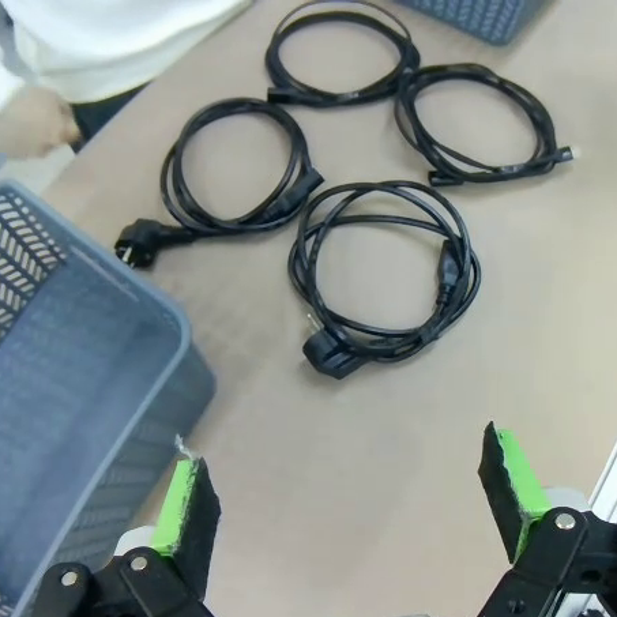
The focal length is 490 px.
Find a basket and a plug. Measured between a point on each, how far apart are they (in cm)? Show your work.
Basket: pixel (63, 371), depth ≈ 37.7 cm
Plug: pixel (333, 360), depth ≈ 37.1 cm
Offset across the image ≈ 23.7 cm
Depth offset = 37.7 - 37.1 = 0.6 cm
Distance = √(offset across the image² + depth offset²) = √(23.7² + 0.6²) = 23.7 cm
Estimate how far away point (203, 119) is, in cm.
45.3
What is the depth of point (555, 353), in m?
0.410
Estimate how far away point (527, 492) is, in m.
0.112
